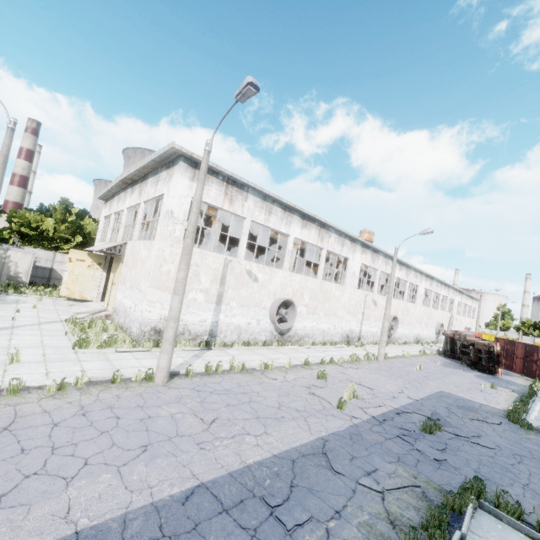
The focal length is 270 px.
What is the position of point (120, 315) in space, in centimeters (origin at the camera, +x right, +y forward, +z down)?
(-920, 1659, 277)

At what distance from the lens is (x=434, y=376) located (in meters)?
18.6

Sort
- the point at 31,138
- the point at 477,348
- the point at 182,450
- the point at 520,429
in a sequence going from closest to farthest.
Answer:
the point at 182,450 < the point at 520,429 < the point at 477,348 < the point at 31,138

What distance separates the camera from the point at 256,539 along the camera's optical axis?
4.25 m

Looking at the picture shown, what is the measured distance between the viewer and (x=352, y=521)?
4945mm

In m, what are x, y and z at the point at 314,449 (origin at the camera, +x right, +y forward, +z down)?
(1.16, 7.06, 4.69)

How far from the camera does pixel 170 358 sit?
951cm

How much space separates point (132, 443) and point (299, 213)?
1699 centimetres

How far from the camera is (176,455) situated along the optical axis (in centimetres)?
587

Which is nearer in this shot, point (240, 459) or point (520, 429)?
point (240, 459)

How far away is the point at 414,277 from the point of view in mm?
35594

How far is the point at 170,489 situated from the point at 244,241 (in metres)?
13.3

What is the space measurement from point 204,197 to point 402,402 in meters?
13.9

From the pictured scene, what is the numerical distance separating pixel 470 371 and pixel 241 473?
83.3 feet

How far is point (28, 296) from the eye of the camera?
21.0m

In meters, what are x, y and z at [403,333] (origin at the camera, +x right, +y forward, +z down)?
(17.04, 34.41, 8.12)

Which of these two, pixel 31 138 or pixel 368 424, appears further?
pixel 31 138

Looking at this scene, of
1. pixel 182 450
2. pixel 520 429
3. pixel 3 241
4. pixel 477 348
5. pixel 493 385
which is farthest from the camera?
pixel 3 241

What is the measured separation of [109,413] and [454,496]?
8.28 metres

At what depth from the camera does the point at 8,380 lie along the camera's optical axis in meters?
7.74

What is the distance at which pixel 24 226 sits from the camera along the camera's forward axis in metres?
28.5

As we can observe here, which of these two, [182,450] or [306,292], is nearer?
[182,450]

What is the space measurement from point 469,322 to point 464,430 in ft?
194
